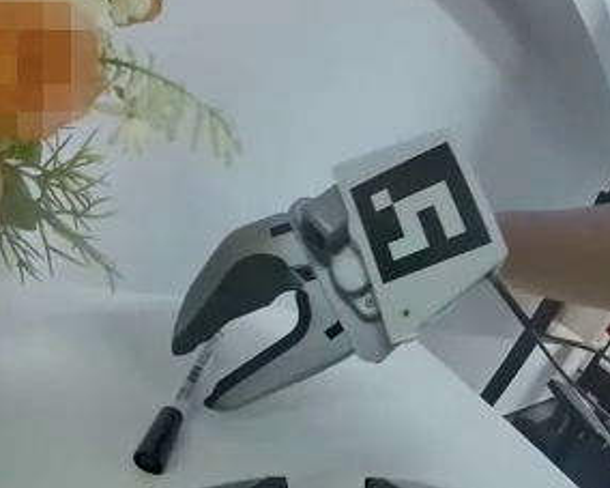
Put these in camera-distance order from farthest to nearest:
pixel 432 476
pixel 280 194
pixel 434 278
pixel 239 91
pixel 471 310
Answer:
1. pixel 471 310
2. pixel 280 194
3. pixel 239 91
4. pixel 432 476
5. pixel 434 278

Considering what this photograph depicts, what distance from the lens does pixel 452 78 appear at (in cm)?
61.6

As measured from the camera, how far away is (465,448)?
24.5 cm

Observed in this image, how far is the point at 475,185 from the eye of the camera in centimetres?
13.6

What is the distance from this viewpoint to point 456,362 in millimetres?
1044

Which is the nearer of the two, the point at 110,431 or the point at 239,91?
the point at 110,431

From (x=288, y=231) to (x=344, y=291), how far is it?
0.175 feet

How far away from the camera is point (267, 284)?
0.22m

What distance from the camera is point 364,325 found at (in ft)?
0.57

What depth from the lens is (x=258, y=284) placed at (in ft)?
0.73

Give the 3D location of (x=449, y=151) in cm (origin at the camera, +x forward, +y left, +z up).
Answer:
(14.3, -6.5, 4.4)

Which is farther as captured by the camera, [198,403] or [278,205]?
[278,205]

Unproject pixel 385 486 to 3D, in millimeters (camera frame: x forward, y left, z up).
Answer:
(83, -26, -77)

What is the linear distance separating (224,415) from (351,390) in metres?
0.13

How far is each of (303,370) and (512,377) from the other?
2.022 ft

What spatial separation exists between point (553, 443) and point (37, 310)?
110.6 centimetres

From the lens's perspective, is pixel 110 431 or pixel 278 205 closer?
pixel 110 431

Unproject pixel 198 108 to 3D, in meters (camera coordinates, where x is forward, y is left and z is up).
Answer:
(0.447, 0.146, 0.192)

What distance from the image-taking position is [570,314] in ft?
1.74

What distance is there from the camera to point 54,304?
0.24 meters

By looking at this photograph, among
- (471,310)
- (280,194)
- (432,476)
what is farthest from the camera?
(471,310)

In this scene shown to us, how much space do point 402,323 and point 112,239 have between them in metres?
0.33

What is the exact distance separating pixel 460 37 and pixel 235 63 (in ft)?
1.48
